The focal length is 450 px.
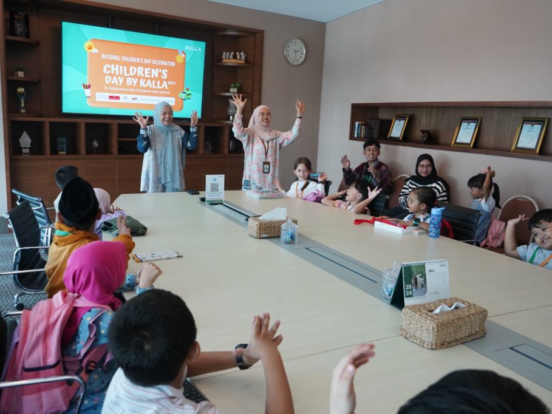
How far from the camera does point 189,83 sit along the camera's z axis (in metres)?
6.12

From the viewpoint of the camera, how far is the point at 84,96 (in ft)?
18.2

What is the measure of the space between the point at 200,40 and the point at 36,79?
2.15 meters

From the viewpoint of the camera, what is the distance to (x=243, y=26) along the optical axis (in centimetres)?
611

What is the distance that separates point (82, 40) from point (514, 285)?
5301 millimetres

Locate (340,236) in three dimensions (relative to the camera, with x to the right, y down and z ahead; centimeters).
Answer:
(40, 18, 280)

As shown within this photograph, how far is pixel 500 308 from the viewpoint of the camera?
176 cm

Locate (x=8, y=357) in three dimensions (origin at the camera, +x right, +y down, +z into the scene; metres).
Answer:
(-0.80, 0.45, 1.38)

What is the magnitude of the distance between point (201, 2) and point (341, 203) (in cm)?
359

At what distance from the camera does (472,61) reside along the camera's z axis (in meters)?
4.49

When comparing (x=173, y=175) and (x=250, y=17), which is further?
(x=250, y=17)

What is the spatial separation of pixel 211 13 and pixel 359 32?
1961 millimetres

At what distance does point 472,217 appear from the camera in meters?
3.13

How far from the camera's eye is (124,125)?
19.9 ft

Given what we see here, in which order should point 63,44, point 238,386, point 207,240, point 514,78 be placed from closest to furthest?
1. point 238,386
2. point 207,240
3. point 514,78
4. point 63,44

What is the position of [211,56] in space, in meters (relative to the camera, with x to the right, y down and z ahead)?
(-0.92, -2.13, 6.42)

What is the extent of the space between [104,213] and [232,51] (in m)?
4.43

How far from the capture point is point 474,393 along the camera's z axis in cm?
54

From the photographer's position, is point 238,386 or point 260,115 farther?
point 260,115

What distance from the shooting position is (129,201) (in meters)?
3.55

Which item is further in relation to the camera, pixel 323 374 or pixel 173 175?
pixel 173 175

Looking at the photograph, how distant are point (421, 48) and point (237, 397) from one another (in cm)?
485

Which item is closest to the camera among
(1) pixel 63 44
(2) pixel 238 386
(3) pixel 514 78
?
(2) pixel 238 386
